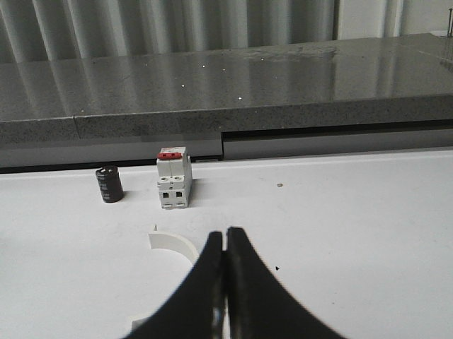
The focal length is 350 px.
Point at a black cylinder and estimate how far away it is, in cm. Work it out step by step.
Pixel: (107, 176)
Edge pixels: (105, 166), (114, 201)
Span in pixels = sqrt((114 - 105)^2 + (201 - 166)^2) = 36 px
Real span ≈ 5.3 cm
Depth = focal length * real span / span in pixels = 350 * 5.3 / 36 = 51.5 cm
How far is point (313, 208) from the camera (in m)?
0.452
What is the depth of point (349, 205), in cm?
45.2
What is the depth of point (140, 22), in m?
1.022
